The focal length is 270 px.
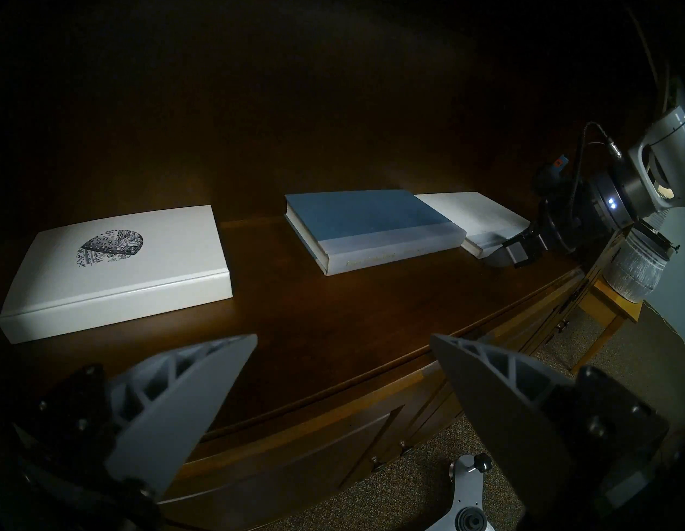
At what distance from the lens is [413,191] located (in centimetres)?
52.4

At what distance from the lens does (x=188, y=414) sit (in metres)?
0.068

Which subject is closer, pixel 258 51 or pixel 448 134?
pixel 258 51

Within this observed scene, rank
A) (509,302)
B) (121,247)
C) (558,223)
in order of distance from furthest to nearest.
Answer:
(509,302) → (558,223) → (121,247)

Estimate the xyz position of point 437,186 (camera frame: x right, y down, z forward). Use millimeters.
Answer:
(204, -167, 550)

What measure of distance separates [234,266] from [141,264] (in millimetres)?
96

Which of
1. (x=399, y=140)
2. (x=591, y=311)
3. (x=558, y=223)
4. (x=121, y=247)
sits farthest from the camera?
(x=591, y=311)

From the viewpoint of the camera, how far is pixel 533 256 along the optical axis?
0.309 metres

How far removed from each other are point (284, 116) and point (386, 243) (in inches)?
8.38

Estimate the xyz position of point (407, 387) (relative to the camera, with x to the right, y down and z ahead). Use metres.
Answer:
(0.060, 0.112, 0.234)

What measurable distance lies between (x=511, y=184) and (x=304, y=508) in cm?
94.2

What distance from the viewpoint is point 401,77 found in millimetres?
367

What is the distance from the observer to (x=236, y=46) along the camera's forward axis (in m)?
0.254

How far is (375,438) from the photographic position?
1.087ft

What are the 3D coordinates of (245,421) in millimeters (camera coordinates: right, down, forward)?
(-69, 111, 175)

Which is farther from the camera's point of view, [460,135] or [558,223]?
[460,135]

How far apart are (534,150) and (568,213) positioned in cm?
36.8

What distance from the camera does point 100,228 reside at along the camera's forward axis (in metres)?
0.269

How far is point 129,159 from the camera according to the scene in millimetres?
269

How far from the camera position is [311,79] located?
0.316 meters

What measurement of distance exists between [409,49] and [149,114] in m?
0.359

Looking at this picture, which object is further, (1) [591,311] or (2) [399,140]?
(1) [591,311]

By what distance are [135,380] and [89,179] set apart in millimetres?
337
